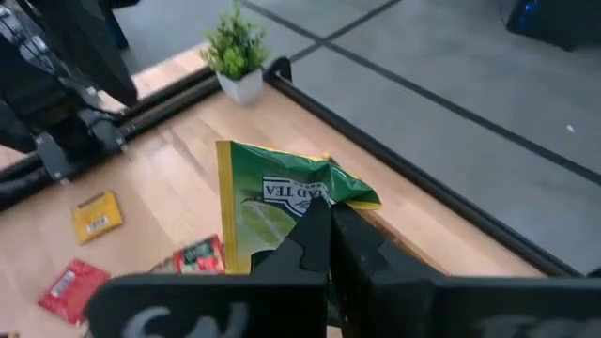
| 3D dist the spot at pixel column 577, row 110 to the spot at pixel column 427, row 248 | 1.98m |
| 3D dist the spot at pixel column 315, row 21 to the spot at pixel column 337, row 84 | 0.85m |
| 3D dist the spot at pixel column 61, row 87 to the spot at pixel column 98, row 158 | 0.13m |
| camera depth of the spot at pixel column 427, row 248 | 0.43m |
| further back: the spot at pixel column 61, row 87 or the spot at pixel column 505, row 100 | the spot at pixel column 505, row 100 |
| the spot at pixel column 315, row 21 range from camera | 2.49m |
